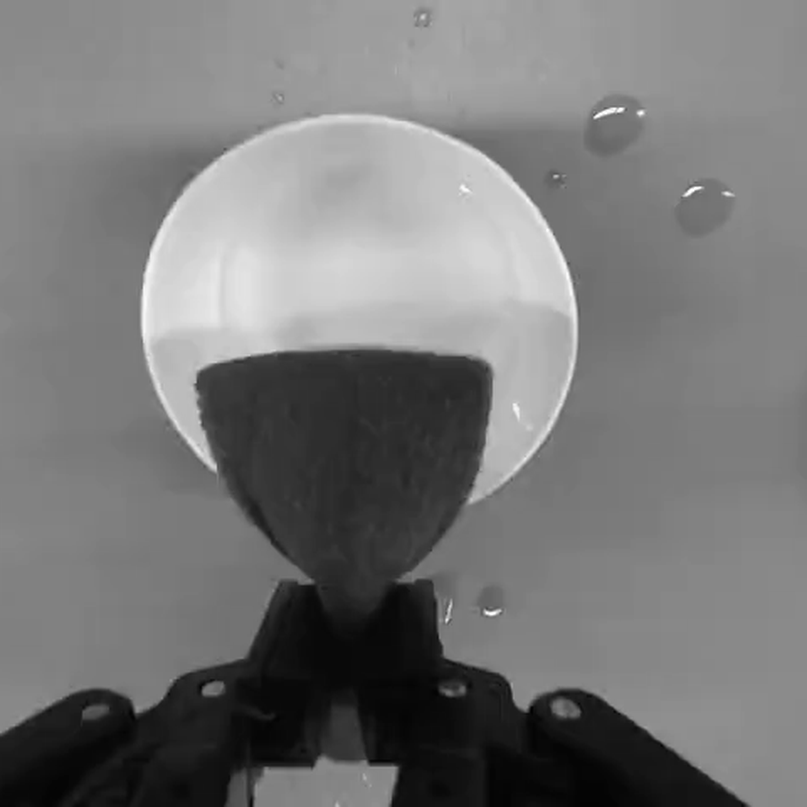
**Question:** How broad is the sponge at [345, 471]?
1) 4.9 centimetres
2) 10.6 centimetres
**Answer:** 1

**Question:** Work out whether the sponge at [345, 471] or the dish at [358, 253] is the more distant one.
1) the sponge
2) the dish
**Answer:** 2

